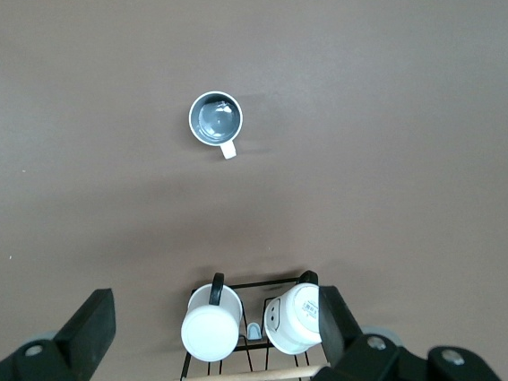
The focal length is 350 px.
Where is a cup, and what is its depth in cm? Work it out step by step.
Location: (210, 326)
Opposite edges: (187, 310), (239, 325)
Size in pixels = sqrt((239 - 187)^2 + (325 - 310)^2) = 54 px
True size: about 8.4 cm
Distance from the camera = focal length * true size / size in pixels = 350 * 8.4 / 54 = 54.4 cm
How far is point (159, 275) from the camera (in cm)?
66.6
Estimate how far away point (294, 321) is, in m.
0.52
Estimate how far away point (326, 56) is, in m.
0.60
